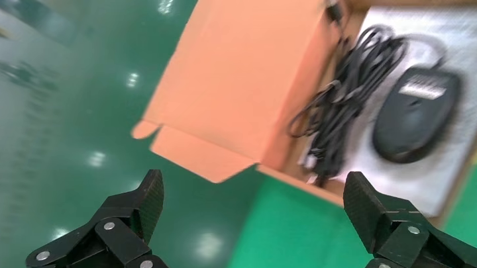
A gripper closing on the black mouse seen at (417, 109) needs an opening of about 52 mm.
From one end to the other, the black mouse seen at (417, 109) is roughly 86 mm.
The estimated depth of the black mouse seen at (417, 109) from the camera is 240 mm.
